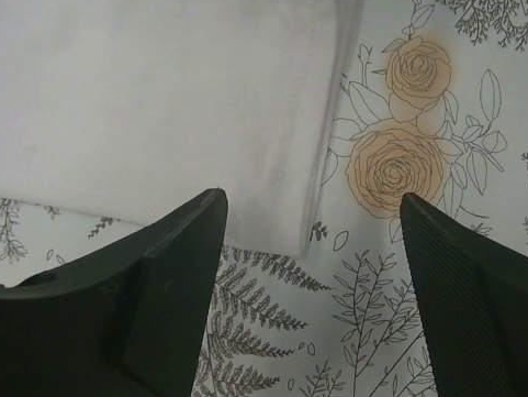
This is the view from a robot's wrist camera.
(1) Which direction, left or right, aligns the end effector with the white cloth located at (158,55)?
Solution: left
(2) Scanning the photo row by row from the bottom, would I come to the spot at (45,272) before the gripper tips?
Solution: yes
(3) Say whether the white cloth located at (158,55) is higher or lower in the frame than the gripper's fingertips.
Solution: higher
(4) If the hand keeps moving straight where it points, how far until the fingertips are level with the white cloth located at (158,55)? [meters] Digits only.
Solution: 0.06
